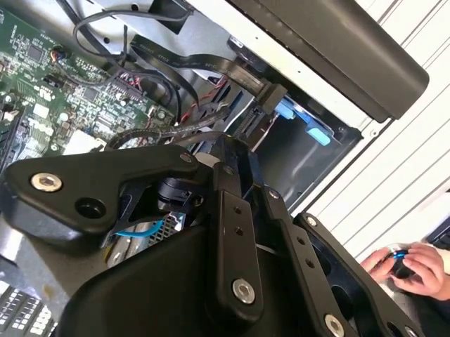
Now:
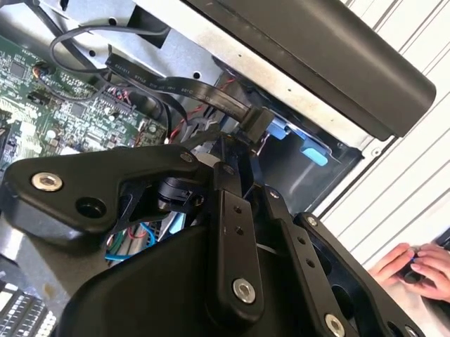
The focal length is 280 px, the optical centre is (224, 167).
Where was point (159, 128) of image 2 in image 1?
[168, 115]
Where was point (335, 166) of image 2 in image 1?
[336, 148]
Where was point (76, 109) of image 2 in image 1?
[88, 93]
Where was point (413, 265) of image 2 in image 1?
[404, 261]
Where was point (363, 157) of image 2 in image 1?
[362, 137]
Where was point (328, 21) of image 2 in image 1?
[336, 11]
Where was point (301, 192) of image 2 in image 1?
[304, 173]
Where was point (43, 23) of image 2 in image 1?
[61, 9]
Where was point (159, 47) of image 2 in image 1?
[177, 33]
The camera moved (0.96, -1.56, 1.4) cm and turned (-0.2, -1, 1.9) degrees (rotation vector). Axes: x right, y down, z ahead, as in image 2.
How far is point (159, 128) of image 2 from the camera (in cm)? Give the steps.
Match in image 1: (168, 115)
Lens distortion: small
With the camera's turn undone = (168, 115) rotated by (0.2, 1, -1.9) degrees = (171, 116)
Parallax in x = 171 - 159 = 12 px
Pixels from centre = 171 - 224 = -53 px
Depth = (focal length * move right - pixels from centre * move ahead) / parallax = (280 * 0.96 - (-53) * 1.4) / 12 = (268.8 - (-74.2)) / 12 = 343 / 12 = 28.6 cm
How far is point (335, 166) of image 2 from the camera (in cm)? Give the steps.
Match in image 1: (336, 148)
Lens distortion: small
With the camera's turn undone = (336, 148) rotated by (0.2, 1, -1.9) degrees = (341, 143)
Parallax in y = 143 - 166 = -23 px
Pixels from centre = 143 - 167 = -24 px
Depth = (focal length * move down - pixels from centre * move ahead) / parallax = (280 * (-1.56) - (-24) * 1.4) / (-23) = (-436.8 - (-33.6)) / (-23) = -403.2 / (-23) = 17.5 cm
